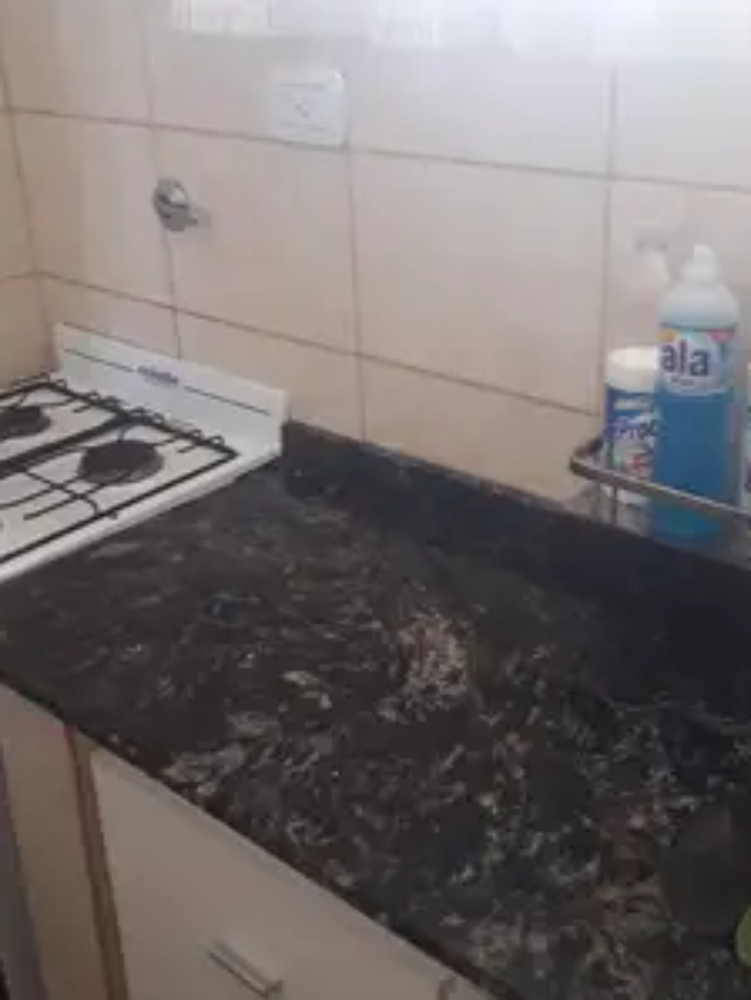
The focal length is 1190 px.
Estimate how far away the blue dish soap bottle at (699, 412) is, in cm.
110.9
